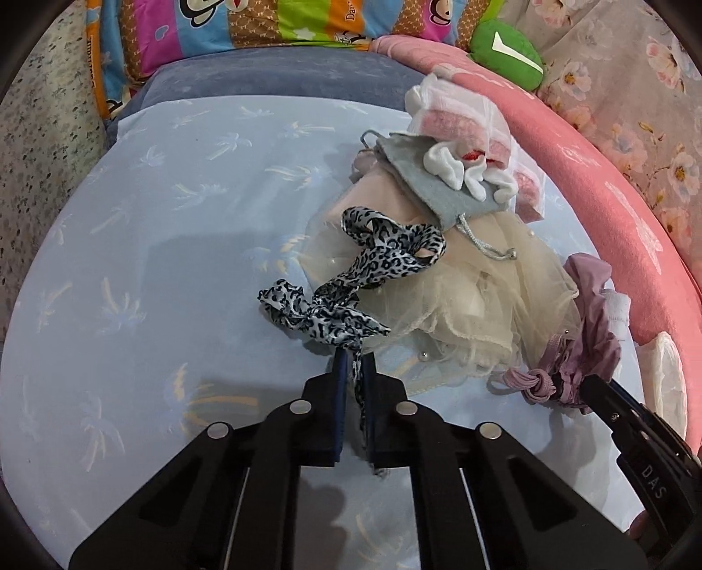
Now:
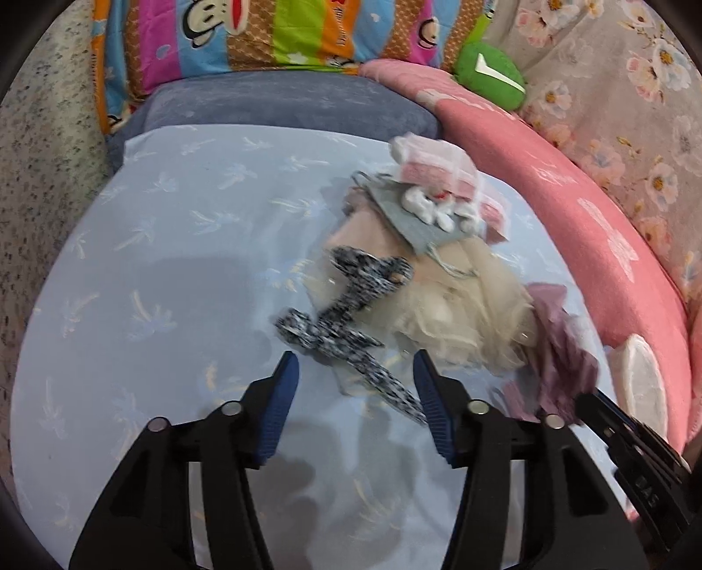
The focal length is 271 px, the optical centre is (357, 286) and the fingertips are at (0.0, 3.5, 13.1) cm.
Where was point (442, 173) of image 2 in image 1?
[473, 127]
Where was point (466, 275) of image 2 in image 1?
[503, 256]
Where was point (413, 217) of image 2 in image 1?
[437, 181]
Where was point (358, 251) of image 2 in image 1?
[375, 213]
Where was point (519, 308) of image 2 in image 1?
[563, 300]
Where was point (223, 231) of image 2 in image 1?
[207, 204]
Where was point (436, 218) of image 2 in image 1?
[465, 182]
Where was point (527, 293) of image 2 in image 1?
[571, 280]
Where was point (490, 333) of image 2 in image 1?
[528, 332]
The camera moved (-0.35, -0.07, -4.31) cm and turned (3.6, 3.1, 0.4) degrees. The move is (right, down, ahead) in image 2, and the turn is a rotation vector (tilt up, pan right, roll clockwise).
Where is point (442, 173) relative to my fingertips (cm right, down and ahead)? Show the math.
Same point in image 1: (473, 127)
Lens distortion: too large to triangulate
Depth ≈ 17.3 cm
Right of the camera ≈ 6.0 cm
Down from the camera ≈ -8.0 cm
Offset = (right, down, depth) − fingertips = (6.0, -8.0, 17.3) − (0.0, 3.5, 13.1) = (6.0, -11.5, 4.2) cm
Between the fingers? no
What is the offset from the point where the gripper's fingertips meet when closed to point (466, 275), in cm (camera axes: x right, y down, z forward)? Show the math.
Same point in image 1: (503, 256)
Lens distortion: too large to triangulate
Depth ≈ 18.9 cm
Right of the camera ≈ 8.1 cm
Down from the camera ≈ -0.8 cm
Offset = (right, down, depth) − fingertips = (8.1, -0.8, 18.9) − (0.0, 3.5, 13.1) = (8.1, -4.3, 5.8) cm
Between the fingers? no
